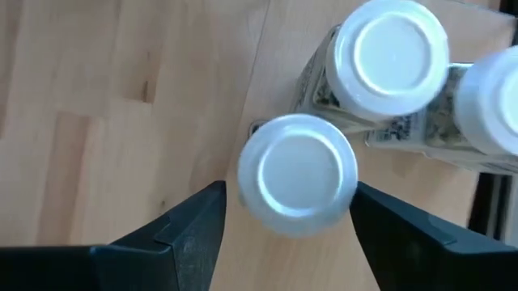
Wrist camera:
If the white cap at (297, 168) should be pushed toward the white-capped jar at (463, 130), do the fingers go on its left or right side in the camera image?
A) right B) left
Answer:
B) left
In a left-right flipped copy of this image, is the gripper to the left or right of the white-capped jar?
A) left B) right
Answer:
B) right
